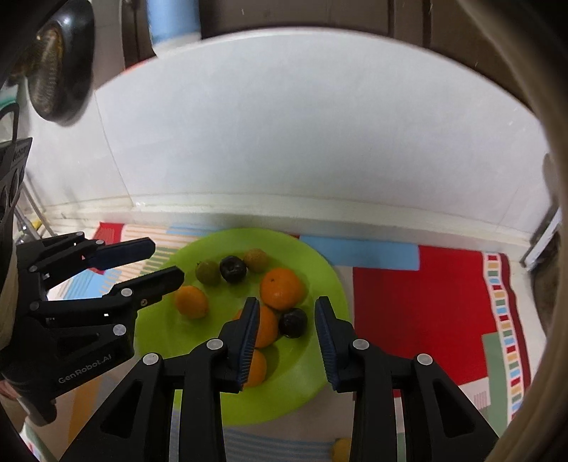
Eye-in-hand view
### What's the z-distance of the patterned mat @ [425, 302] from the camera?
I'd estimate 8.2 in.

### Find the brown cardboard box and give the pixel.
I'd need a view that shows the brown cardboard box, and this one doesn't.

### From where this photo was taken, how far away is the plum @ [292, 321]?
Its depth is about 7.1 in.

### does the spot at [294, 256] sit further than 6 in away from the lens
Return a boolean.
True

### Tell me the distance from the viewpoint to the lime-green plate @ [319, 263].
Approximately 9.1 in.

